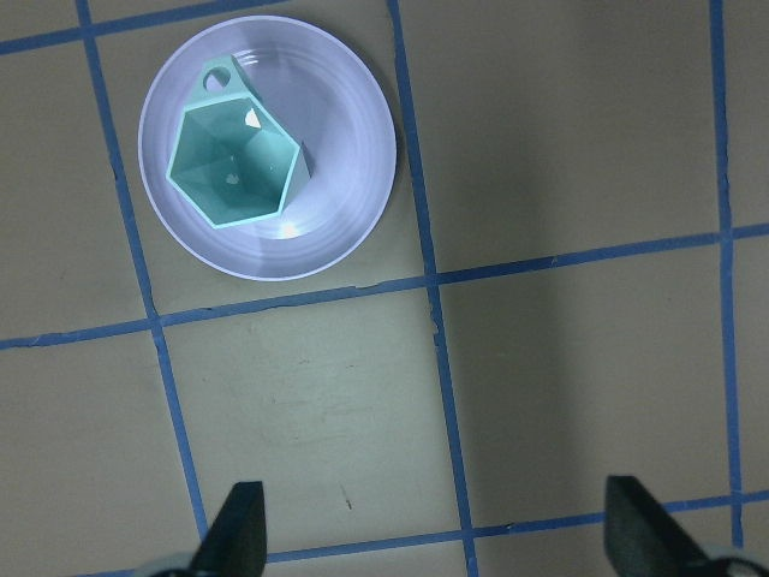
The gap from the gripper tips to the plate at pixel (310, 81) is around 36.0cm.
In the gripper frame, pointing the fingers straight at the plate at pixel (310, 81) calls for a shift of 7.5cm left and 18.9cm up.
